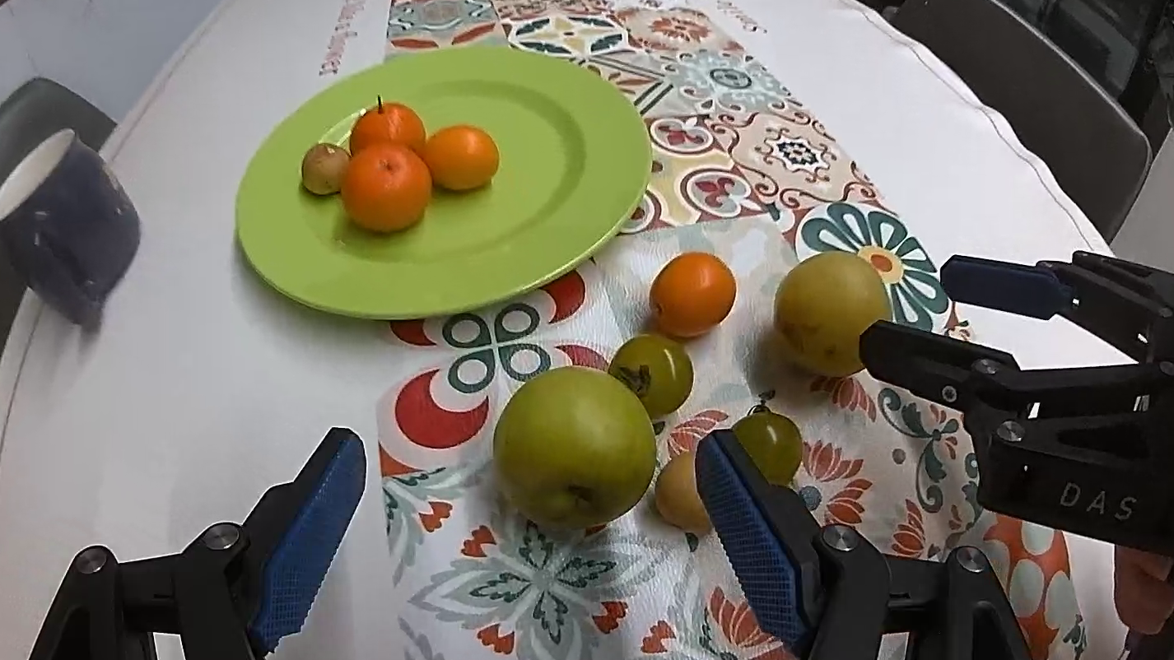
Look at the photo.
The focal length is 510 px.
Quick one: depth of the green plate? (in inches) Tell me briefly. About 10.2 in.
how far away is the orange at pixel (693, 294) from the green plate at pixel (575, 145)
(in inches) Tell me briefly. Just about 4.7 in.
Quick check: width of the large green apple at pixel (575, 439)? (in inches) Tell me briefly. Somewhere near 1.8 in.
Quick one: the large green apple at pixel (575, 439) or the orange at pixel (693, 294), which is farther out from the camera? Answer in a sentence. That would be the orange.
